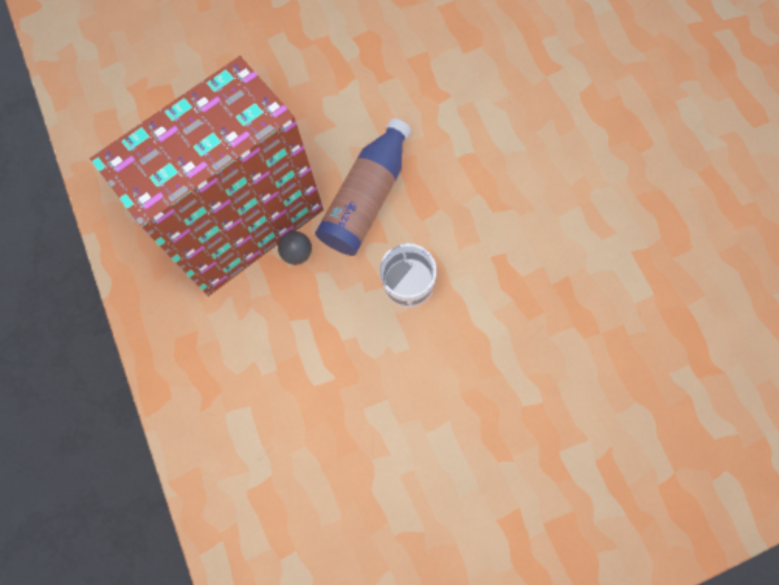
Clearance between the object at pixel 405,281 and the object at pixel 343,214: 4 centimeters
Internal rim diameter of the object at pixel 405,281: 6 centimeters
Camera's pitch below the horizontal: 73 degrees
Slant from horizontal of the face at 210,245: 90 degrees
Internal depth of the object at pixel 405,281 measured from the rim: 5 centimeters
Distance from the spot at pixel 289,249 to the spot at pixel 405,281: 15 centimeters
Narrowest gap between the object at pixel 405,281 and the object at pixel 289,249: 9 centimeters
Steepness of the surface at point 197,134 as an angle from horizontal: 0 degrees
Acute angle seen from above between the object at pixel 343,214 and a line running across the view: 64 degrees
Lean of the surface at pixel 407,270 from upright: 90 degrees
